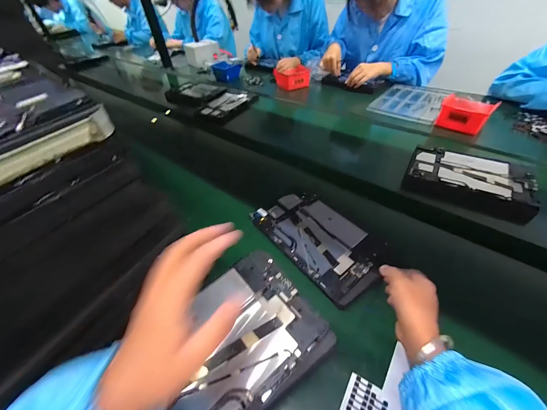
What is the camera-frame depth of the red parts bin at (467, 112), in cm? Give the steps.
Edges: (434, 125), (500, 103)
Real size across the view ≈ 20.9 cm
Apparent size = √((500 − 434)² + (125 − 103)²) = 70 px
Focal length ≈ 230 px
Distance from the camera = focal length × real size / apparent size = 230 × 20.9 / 70 = 68.7 cm
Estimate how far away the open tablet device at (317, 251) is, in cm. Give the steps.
Edges: (280, 197), (370, 285)
Real size across the view ≈ 24.5 cm
Apparent size = √((370 − 280)² + (285 − 197)²) = 126 px
Distance from the camera = focal length × real size / apparent size = 230 × 24.5 / 126 = 44.7 cm
